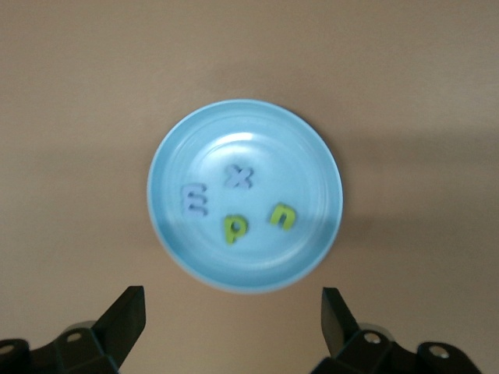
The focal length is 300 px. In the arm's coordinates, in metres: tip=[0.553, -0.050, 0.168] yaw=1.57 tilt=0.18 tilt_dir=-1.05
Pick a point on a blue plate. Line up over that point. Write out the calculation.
Blue plate: at (312, 148)
Spot straight below the gripper: (266, 220)
Error right in the image ≈ 0.047 m
Error up in the image ≈ 0.078 m
Image right, in the arm's axes = (cos(yaw), sin(yaw)) = (cos(1.57), sin(1.57)) = (0.001, 1.000)
Image up, in the arm's axes = (-sin(yaw), cos(yaw)) = (-1.000, 0.001)
Move = error right * image right + error up * image up = 0.047 * (0.001, 1.000) + 0.078 * (-1.000, 0.001) = (-0.078, 0.047) m
New position = tip + move = (0.553, -0.050) + (-0.078, 0.047) = (0.475, -0.003) m
Length of the move = sqrt((-0.078)^2 + 0.047^2) = 0.091 m
Lined up before moving (within 0.02 m)? 0.091 >= 0.02, so no
